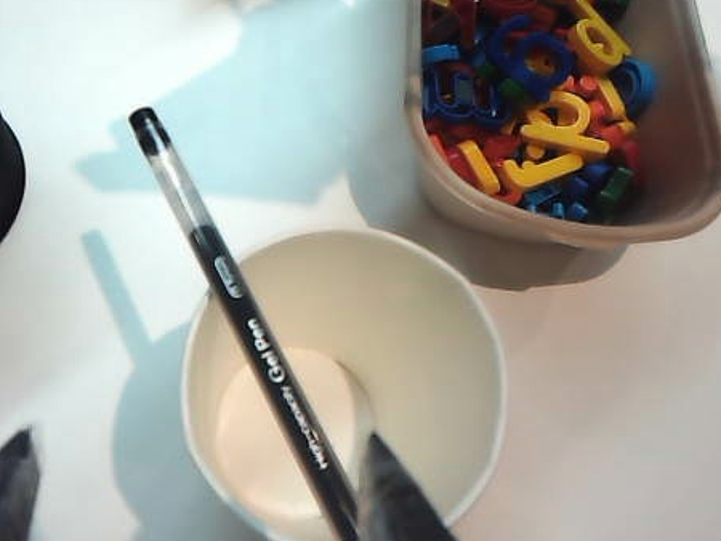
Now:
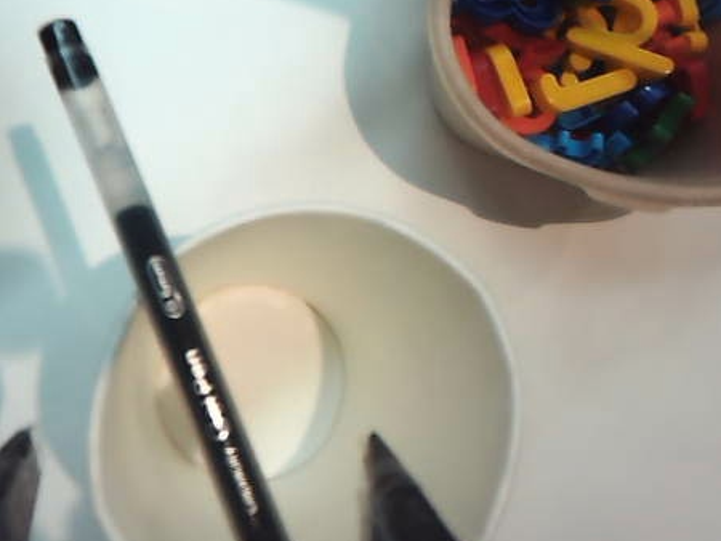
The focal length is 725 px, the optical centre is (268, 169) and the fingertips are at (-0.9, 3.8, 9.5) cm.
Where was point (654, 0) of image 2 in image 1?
[587, 101]
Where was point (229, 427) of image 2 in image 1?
[284, 373]
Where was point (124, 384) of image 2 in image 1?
[198, 389]
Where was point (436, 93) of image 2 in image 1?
[423, 181]
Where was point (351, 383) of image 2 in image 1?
[381, 426]
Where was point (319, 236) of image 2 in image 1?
[338, 266]
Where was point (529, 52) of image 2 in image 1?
[491, 143]
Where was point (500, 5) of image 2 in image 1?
[462, 109]
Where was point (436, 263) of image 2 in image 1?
[430, 267]
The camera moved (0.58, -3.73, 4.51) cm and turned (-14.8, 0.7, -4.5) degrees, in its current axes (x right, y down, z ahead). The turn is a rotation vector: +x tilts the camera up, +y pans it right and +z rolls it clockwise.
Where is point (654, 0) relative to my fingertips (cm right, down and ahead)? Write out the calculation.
Match in image 1: (587, 101)
Lens distortion: small
Corrected for the turn = (587, 101) rotated by (14.8, -0.7, 4.5) degrees = (606, -69)
Disparity in y = -69 - 0 = -69 px
Pixels from centre = -69 - 169 = -238 px
Depth = (focal length * move down - pixels from centre * move ahead) / disparity = (725 * (-3.73) - (-238) * 4.51) / (-69) = (-2704.25 - (-1073.38)) / (-69) = -1630.87 / (-69) = 23.6 cm
Right of the camera ~ 12.4 cm
Down from the camera ~ -5.5 cm
Offset = (right, down, depth) - fingertips = (12.4, -5.5, 23.6) - (-0.9, 3.8, 9.5) = (13.3, -9.3, 14.1) cm
Between the fingers? no
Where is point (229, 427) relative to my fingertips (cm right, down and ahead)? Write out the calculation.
Match in image 1: (284, 373)
Lens distortion: small
Corrected for the turn = (284, 373) rotated by (14.8, -0.7, 4.5) degrees = (266, 181)
Disparity in y = 181 - 427 = -246 px
Pixels from centre = 181 - 169 = 12 px
Depth = (focal length * move down - pixels from centre * move ahead) / disparity = (725 * (-3.73) - 12 * 4.51) / (-246) = (-2704.25 - 54.12) / (-246) = -2758.37 / (-246) = 11.2 cm
Right of the camera = (x - centre x) * depth / focal length = (229 - 268) * 11.2 / 725 = -0.6 cm
Down from the camera = (y - centre y) * depth / focal length = (427 - 169) * 11.2 / 725 = 4.0 cm
Offset = (right, down, depth) - fingertips = (-0.6, 4.0, 11.2) - (-0.9, 3.8, 9.5) = (0.3, 0.2, 1.7) cm
Between the fingers? maybe
